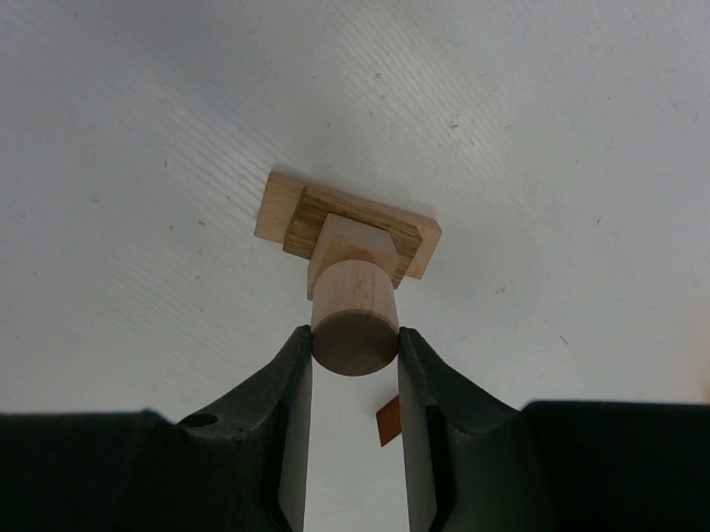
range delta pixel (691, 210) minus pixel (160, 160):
31 mm
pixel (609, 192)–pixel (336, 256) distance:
153 mm
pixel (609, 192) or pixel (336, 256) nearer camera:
Pixel (336, 256)
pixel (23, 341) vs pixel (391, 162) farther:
Pixel (23, 341)
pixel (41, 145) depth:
194 mm
